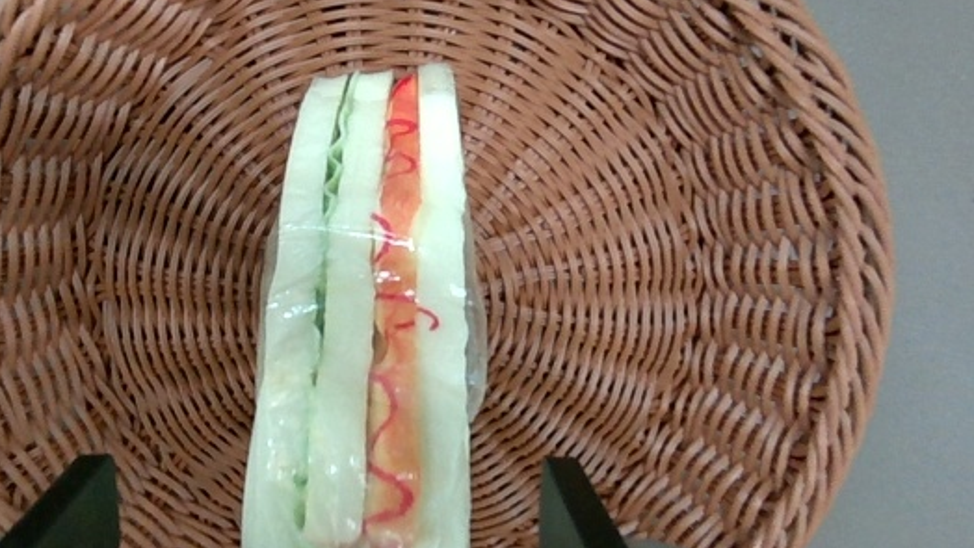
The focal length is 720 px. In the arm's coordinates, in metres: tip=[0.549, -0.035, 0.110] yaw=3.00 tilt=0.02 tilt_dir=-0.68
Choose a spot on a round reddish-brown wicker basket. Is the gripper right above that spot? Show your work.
Round reddish-brown wicker basket: pixel (677, 199)
Going straight down, the gripper lands at: (334, 468)
Offset right in the image ≈ 0.112 m
Offset up in the image ≈ 0.050 m
Image right, in the arm's axes = (cos(yaw), sin(yaw)) = (cos(3.00), sin(3.00)) = (-0.990, 0.141)
Image up, in the arm's axes = (-sin(yaw), cos(yaw)) = (-0.141, -0.990)
Move = offset right × image right + offset up × image up = 0.112 × (-0.990, 0.141) + 0.050 × (-0.141, -0.990) = (-0.118, -0.034) m
New position = tip + move = (0.549, -0.035) + (-0.118, -0.034) = (0.431, -0.069) m
Distance to move = √((-0.118)² + (-0.034)²) = 0.123 m
Lined up (within 0.02 m)? 0.123 ≥ 0.02, so no
